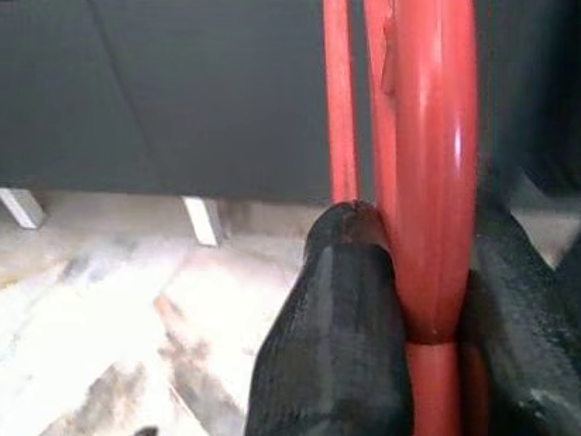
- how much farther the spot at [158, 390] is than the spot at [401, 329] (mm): 864
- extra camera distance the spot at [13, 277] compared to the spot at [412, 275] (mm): 1077
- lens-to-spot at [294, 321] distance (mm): 62
